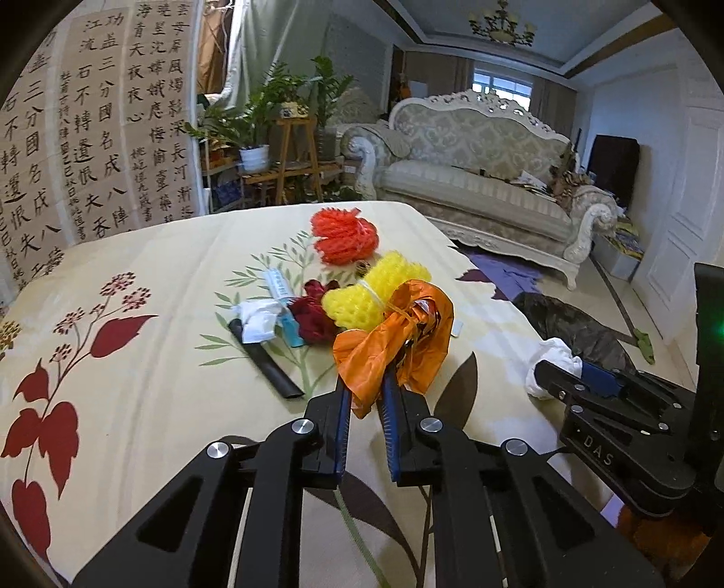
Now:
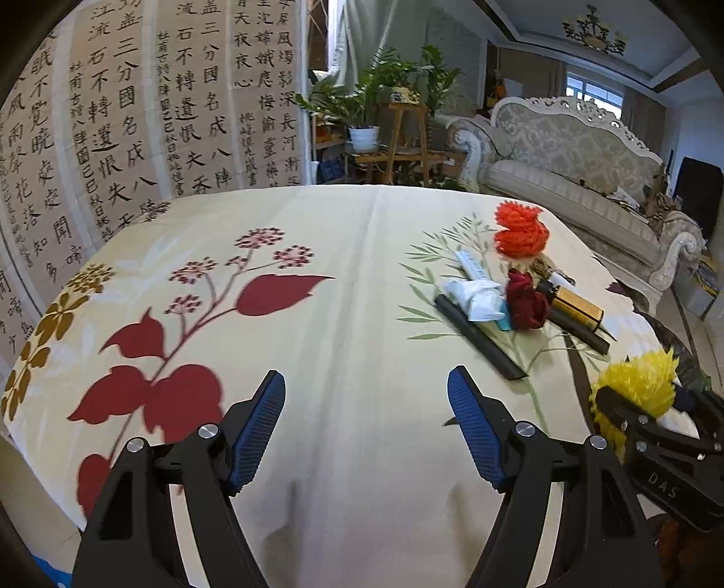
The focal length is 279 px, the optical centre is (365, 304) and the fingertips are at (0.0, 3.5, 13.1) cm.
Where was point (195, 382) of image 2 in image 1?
[64, 416]
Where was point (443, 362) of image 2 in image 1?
[224, 386]
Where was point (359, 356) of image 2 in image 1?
[159, 384]
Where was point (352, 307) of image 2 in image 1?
[163, 342]
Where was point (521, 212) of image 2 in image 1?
[335, 217]
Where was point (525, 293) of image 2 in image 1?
[304, 308]
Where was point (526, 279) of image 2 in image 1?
[321, 290]
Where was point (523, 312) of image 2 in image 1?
[305, 327]
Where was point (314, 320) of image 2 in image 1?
[136, 357]
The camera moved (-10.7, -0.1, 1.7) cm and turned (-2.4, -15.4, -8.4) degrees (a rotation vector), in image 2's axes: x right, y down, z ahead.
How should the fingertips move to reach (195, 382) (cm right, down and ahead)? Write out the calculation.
Match in image 1: (64, 416)
Lens distortion: too large to triangulate
Estimated depth ≈ 15.4 cm
Right of the camera ≈ -11.3 cm
Down from the camera ≈ 5.2 cm
From the fingertips = (right, down, depth) - fingertips = (-11.3, 5.2, 15.4) - (0.0, 3.5, 13.1) = (-11.3, 1.7, 2.3) cm
Between the fingers? no
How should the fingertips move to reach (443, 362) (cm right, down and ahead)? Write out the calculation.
Match in image 1: (224, 386)
Lens distortion: too large to triangulate
Estimated depth ≈ 17.4 cm
Right of the camera ≈ 5.1 cm
Down from the camera ≈ 3.8 cm
From the fingertips = (right, down, depth) - fingertips = (5.1, 3.8, 17.4) - (0.0, 3.5, 13.1) = (5.1, 0.3, 4.3) cm
Between the fingers? no
